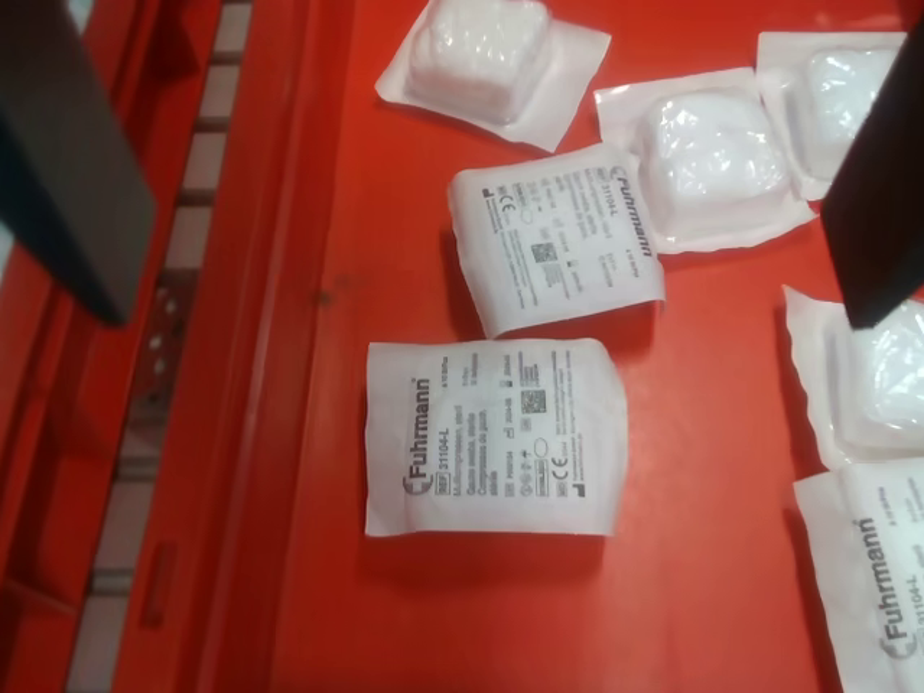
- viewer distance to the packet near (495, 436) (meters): 0.289
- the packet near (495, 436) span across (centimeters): 8.7
